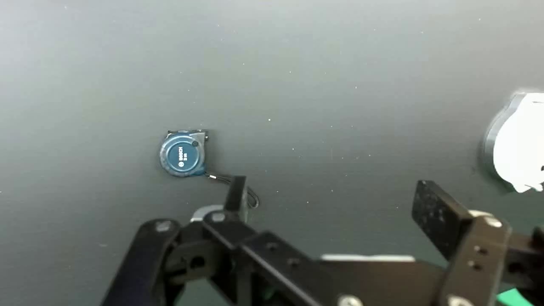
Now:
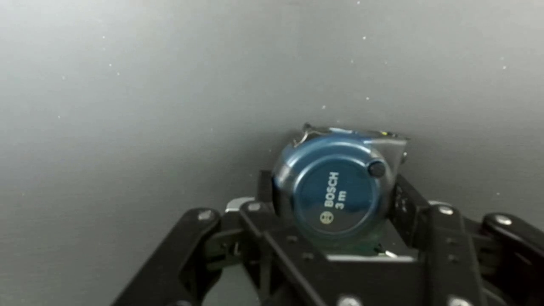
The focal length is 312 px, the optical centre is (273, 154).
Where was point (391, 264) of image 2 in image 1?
on the gripper
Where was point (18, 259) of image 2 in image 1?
[47, 226]
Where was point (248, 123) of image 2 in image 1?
[154, 142]
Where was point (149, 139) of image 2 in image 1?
[110, 156]
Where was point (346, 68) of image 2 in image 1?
[190, 114]
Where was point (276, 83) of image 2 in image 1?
[162, 124]
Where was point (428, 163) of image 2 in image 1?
[231, 146]
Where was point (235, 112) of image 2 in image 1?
[147, 138]
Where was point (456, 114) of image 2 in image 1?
[237, 125]
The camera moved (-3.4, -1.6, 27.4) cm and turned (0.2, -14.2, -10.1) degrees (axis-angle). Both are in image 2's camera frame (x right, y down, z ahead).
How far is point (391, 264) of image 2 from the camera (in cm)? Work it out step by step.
In image 1: it moves with the camera, so can't triangulate
Depth ≈ 9.5 cm
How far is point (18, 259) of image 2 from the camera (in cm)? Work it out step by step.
In image 1: (47, 226)
Lens distortion: small
With the camera's turn undone = (47, 226) rotated by (-0.2, 14.2, 10.1) degrees = (141, 188)
Disparity in x = 141 − 18 = 123 px
Pixels from centre = 141 − 273 = -132 px
Depth = (focal length × move right − pixels from centre × move ahead) / disparity = (312 × (-3.4) − (-132) × 27.4) / 123 = (-1060.8 − (-3616.8)) / 123 = 2556 / 123 = 20.8 cm
